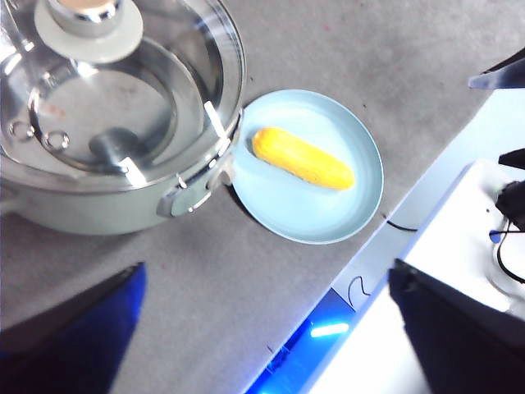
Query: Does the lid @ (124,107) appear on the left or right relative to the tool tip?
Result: left
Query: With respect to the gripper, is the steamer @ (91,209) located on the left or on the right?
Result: left
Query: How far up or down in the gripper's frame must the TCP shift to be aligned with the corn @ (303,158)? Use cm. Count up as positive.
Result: -3.6
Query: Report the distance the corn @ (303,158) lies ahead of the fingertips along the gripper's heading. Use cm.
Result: 30.2
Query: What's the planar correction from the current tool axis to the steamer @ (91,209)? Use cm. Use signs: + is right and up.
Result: [-13.3, -3.5]
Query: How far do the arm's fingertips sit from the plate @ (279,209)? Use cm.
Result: 30.0
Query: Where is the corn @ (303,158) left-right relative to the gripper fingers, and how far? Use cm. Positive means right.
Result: +4.0
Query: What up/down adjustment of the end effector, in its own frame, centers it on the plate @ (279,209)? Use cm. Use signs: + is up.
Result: -9.3
